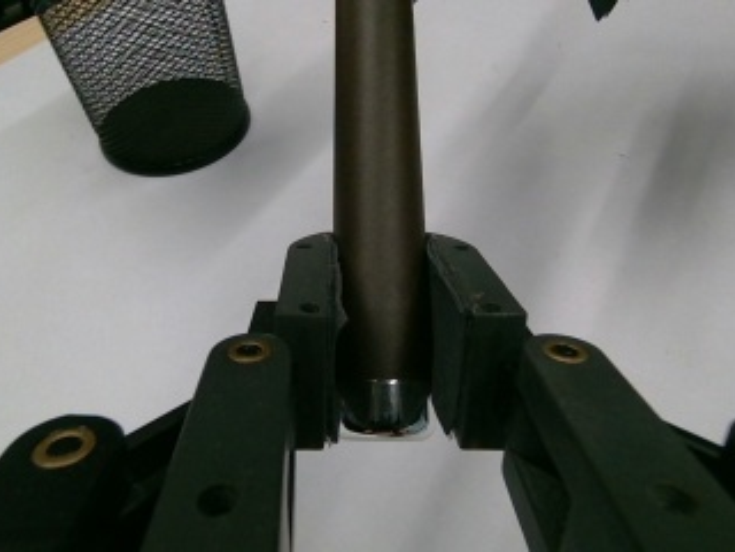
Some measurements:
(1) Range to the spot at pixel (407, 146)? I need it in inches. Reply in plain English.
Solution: The z-distance from the camera to the spot at pixel (407, 146) is 3.7 inches.
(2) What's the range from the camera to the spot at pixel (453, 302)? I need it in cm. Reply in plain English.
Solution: In this image, the depth of the spot at pixel (453, 302) is roughly 7.4 centimetres.
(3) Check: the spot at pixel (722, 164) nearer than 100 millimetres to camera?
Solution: Nope.
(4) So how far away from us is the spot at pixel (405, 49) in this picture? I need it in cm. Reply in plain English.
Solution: The spot at pixel (405, 49) is at a depth of 10.4 centimetres.
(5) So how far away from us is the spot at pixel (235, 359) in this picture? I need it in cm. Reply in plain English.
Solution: The spot at pixel (235, 359) lies at roughly 6.4 centimetres from the camera.
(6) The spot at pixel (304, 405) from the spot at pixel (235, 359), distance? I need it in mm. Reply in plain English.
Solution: The distance separating the spot at pixel (304, 405) and the spot at pixel (235, 359) is roughly 14 millimetres.
